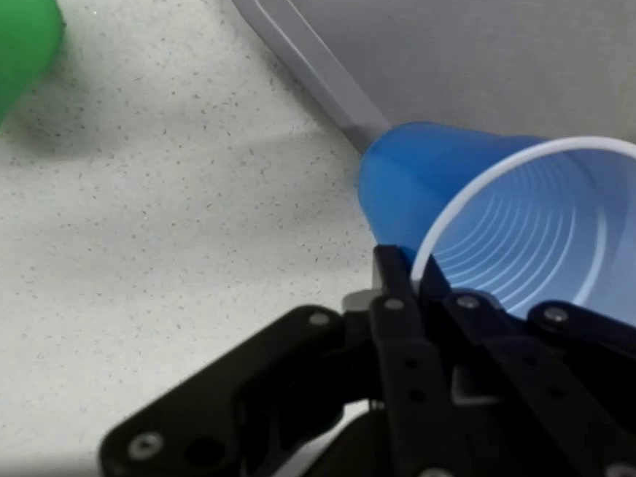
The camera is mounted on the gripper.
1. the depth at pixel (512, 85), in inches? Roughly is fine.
12
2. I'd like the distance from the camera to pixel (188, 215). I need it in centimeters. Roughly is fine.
35
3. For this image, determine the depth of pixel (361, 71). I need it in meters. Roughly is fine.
0.29
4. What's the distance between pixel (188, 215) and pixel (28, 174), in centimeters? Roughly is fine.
10
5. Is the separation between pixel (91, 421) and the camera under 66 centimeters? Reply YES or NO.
YES
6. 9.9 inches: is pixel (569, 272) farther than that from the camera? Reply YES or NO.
NO
